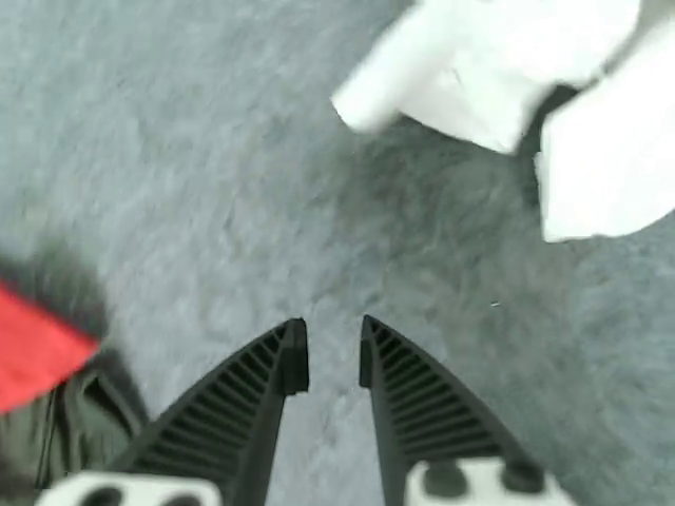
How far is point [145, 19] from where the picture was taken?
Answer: 251 millimetres
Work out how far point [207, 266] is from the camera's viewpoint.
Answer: 239 millimetres
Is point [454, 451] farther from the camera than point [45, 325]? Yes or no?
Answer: No
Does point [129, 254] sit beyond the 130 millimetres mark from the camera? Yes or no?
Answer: Yes
